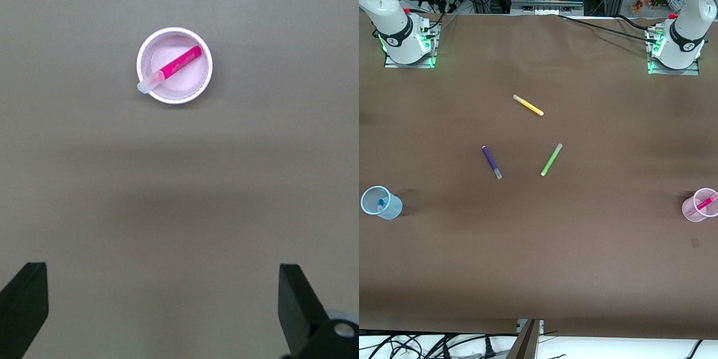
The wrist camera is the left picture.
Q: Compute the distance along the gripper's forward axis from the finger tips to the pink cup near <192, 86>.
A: about 0.387 m
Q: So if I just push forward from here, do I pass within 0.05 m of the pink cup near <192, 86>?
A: no
